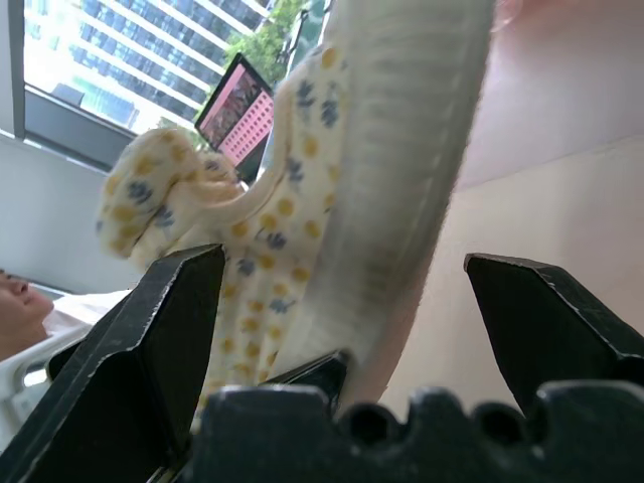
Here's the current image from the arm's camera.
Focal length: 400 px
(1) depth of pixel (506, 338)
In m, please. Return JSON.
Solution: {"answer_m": 0.086}
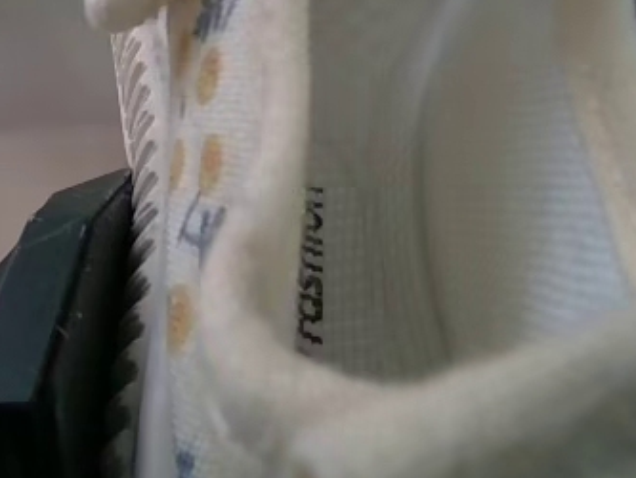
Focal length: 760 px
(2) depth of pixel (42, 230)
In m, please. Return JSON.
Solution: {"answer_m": 0.075}
